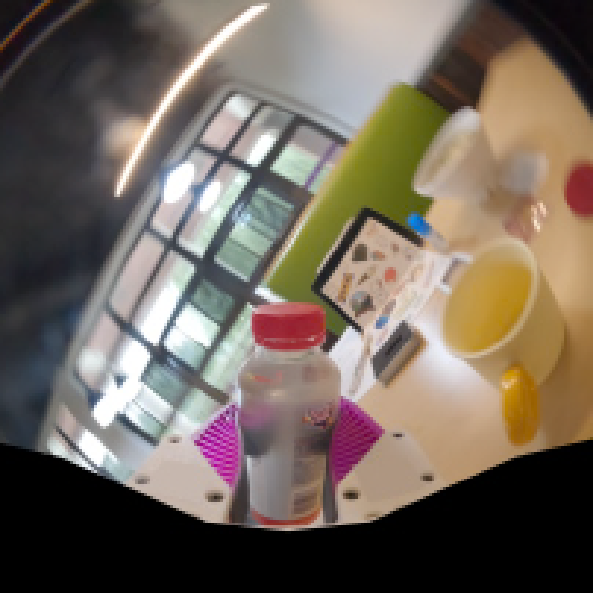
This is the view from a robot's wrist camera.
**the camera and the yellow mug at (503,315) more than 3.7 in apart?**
yes

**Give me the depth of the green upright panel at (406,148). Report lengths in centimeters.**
Roughly 98.7 cm from the viewpoint.

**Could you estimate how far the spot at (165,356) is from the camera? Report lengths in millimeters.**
Looks like 3085 mm.

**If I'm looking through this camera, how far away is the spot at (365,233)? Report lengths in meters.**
Approximately 0.576 m.

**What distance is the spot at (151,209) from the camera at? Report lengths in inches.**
I'd estimate 110.6 in.

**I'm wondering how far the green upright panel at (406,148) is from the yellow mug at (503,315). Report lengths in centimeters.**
That's roughly 114.4 cm.

